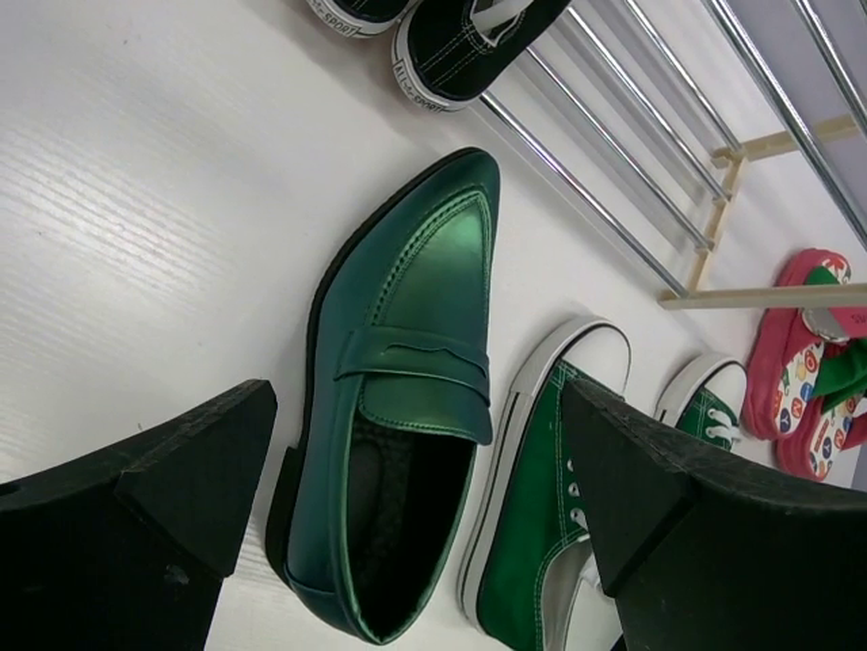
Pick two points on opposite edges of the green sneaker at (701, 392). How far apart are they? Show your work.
Real size ≈ 7.2 cm
Edges: (672, 379), (741, 409)
Size in the image = √((741 - 672)² + (409 - 379)²) = 75 px
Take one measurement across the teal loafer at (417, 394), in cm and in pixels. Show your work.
Real size ≈ 11.5 cm
Edges: (307, 372), (488, 409)
Size in the image = √((488 - 307)² + (409 - 372)²) = 185 px
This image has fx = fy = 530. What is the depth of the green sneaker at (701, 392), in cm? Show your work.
Distance from the camera = focal length · real size / size in the image = 530 · 7.2 / 75 = 50.9 cm
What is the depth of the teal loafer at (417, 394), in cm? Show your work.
Distance from the camera = focal length · real size / size in the image = 530 · 11.5 / 185 = 32.9 cm
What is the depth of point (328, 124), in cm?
34.1
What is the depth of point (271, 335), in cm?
32.5
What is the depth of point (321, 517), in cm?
27.1
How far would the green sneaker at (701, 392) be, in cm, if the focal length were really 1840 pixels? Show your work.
Distance from the camera = focal length · real size / size in the image = 1840 · 7.2 / 75 = 176.6 cm
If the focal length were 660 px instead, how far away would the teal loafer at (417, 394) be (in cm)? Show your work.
Distance from the camera = focal length · real size / size in the image = 660 · 11.5 / 185 = 41.0 cm
